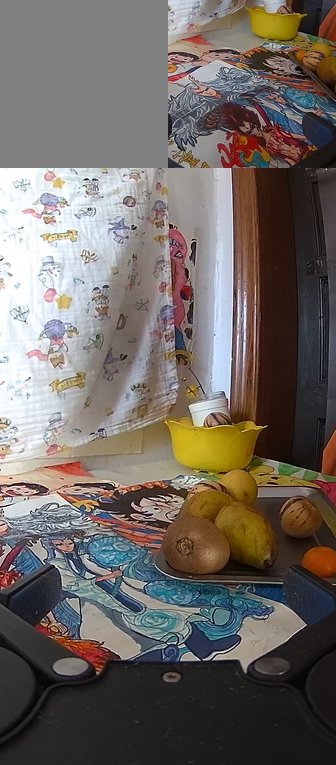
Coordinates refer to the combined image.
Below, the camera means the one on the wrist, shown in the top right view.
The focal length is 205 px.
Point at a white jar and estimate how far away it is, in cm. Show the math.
Position in the image: (274, 2)
Edge pixels: (263, 4), (286, 2)
Size in the image = √((286 - 263)² + (4 - 2)²) = 23 px
Actual size ≈ 8.0 cm
Distance from the camera = focal length × actual size / size in the image = 205 × 8.0 / 23 = 71.3 cm
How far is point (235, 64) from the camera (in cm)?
43.0
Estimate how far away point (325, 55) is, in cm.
42.2
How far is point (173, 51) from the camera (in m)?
0.482
